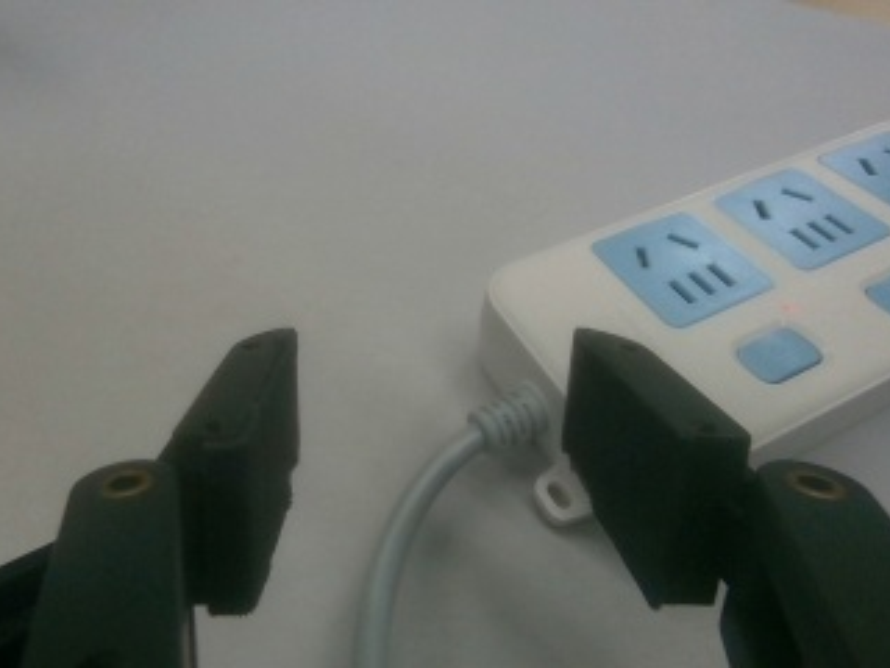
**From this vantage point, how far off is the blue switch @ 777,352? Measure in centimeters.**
13.8 cm

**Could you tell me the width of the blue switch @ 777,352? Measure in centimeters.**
1.1 cm

